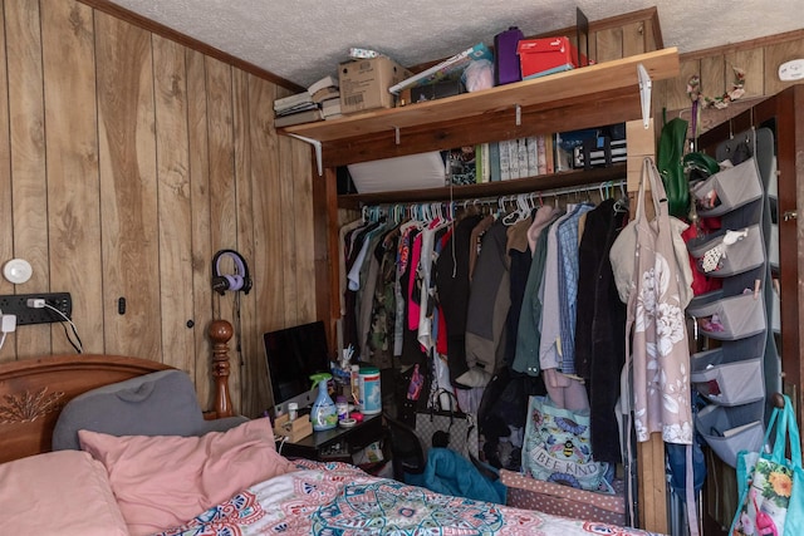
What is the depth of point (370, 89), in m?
2.512
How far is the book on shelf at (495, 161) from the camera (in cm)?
273.2
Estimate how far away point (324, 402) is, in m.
2.486
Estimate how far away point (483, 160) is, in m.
2.748
